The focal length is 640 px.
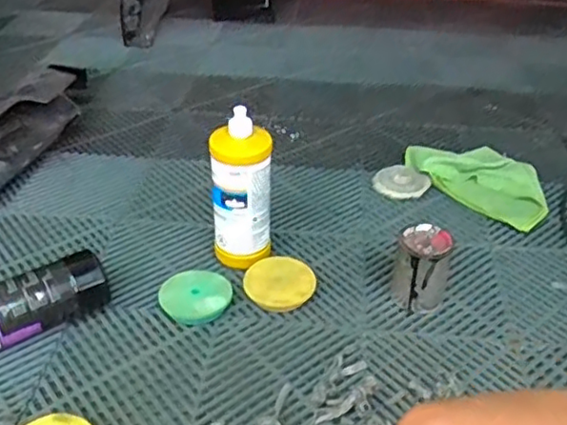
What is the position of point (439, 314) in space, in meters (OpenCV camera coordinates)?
(0.212, 0.139, 0.866)

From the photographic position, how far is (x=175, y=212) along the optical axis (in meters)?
1.05

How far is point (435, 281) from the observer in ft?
2.91

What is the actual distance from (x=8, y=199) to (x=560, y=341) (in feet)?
2.83

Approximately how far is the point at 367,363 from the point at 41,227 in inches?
21.68

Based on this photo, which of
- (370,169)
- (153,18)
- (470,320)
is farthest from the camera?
(153,18)

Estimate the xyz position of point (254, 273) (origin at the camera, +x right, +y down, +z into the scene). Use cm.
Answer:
(-3.9, 8.4, 87.3)

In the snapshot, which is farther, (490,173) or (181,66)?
(181,66)

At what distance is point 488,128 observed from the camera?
124.4 cm

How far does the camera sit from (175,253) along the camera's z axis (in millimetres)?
955

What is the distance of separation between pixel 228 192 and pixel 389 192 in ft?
1.12

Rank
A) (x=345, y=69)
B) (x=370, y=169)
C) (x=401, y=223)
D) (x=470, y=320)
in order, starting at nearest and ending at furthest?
(x=470, y=320) < (x=401, y=223) < (x=370, y=169) < (x=345, y=69)

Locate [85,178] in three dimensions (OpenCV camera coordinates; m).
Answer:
(-0.347, -0.059, 1.112)

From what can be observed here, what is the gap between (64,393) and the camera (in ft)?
2.47

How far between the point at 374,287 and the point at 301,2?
1.37 meters

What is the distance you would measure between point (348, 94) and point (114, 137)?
0.53m

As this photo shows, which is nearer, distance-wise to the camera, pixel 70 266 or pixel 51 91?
pixel 70 266

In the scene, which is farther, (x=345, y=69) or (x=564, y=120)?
(x=345, y=69)

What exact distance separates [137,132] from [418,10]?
0.93m

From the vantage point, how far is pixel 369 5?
6.134 feet

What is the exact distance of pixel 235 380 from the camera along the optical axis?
0.77 metres

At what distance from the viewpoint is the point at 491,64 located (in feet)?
4.68

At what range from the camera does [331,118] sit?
132.6cm
